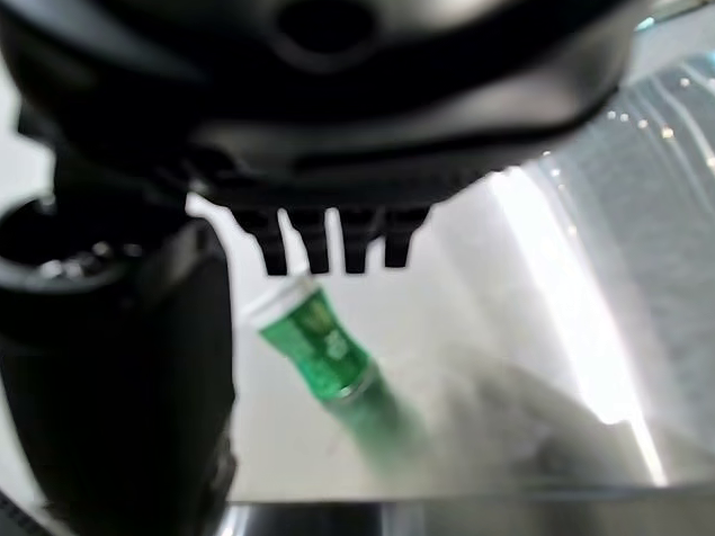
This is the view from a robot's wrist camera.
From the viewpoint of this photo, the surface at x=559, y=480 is 0.136 metres away.
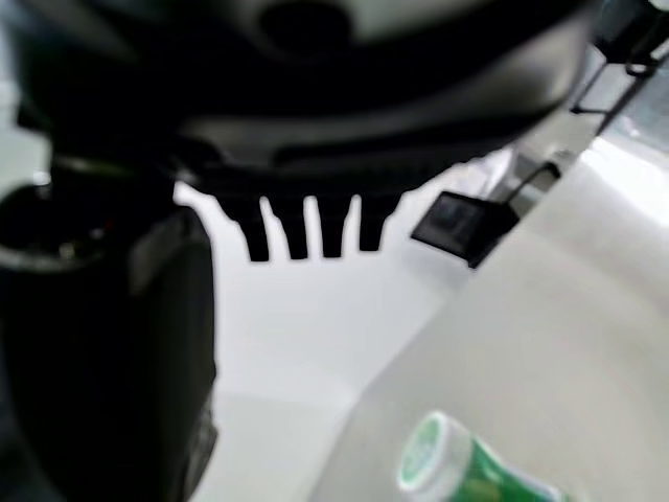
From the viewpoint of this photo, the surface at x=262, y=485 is 0.667 metres away.
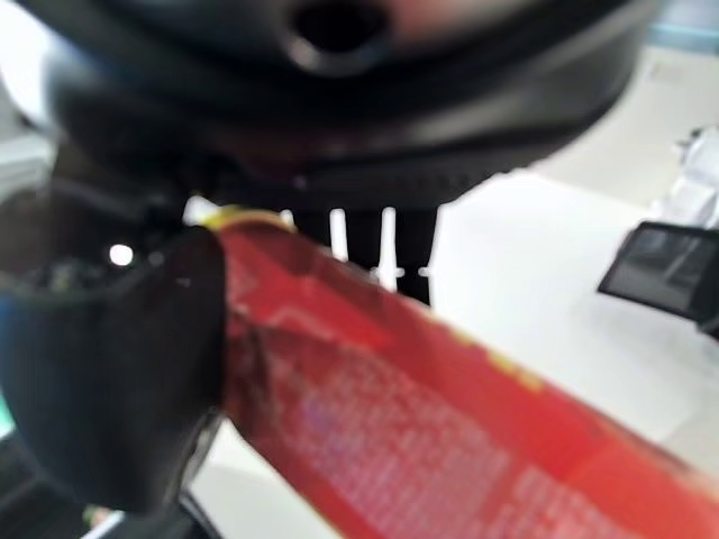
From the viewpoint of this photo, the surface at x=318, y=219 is 0.103 metres away.
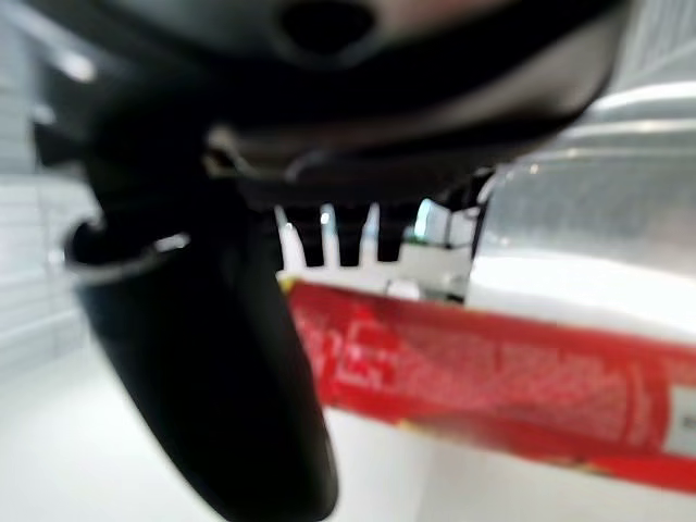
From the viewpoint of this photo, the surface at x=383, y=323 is 0.129 metres away.
